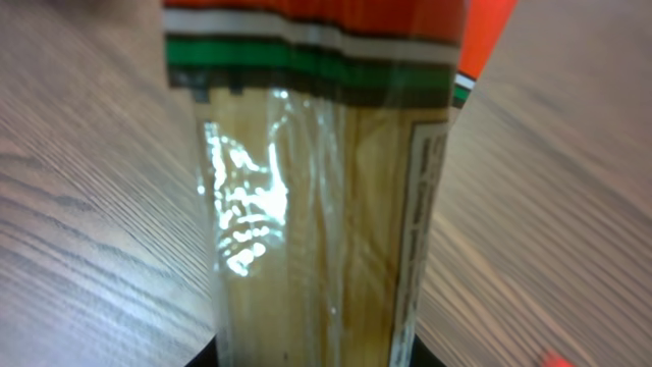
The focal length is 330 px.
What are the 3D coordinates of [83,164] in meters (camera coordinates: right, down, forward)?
(-0.164, -0.012, 0.224)

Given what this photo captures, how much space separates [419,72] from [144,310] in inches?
10.14

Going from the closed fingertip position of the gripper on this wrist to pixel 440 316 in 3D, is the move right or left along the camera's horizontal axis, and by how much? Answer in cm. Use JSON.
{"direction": "right", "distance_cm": 9.1}

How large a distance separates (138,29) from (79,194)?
119 millimetres

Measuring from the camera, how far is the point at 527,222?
254mm

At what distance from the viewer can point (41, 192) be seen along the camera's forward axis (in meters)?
0.22

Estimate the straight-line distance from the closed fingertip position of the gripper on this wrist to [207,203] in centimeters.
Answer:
15.8

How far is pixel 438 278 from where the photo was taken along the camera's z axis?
251mm

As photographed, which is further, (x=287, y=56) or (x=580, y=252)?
(x=580, y=252)

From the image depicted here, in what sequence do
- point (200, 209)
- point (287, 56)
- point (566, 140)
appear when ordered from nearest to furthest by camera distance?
point (287, 56) → point (200, 209) → point (566, 140)

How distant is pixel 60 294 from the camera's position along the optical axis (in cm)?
22.8

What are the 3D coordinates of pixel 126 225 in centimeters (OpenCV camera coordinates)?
(-13.7, 3.0, 22.9)

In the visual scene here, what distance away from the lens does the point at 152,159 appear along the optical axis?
0.746 feet

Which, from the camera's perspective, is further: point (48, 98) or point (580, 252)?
point (580, 252)

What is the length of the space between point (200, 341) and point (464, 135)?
0.806 feet

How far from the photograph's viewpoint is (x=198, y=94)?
0.22 m

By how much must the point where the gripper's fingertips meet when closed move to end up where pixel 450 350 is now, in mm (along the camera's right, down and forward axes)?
(100, 96, 161)

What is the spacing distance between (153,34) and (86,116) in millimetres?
72

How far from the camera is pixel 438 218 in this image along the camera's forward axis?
0.25m

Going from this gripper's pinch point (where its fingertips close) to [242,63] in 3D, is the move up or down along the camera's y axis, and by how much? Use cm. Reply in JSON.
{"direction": "up", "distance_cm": 11.1}

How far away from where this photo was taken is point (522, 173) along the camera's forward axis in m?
0.25

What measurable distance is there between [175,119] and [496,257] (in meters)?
0.26

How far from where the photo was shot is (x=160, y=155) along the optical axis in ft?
0.75

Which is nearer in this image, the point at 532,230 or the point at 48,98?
the point at 48,98

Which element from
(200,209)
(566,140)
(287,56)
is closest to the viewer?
(287,56)

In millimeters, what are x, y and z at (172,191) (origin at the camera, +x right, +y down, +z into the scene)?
(-105, 6, 230)

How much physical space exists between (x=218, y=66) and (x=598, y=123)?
0.941 feet
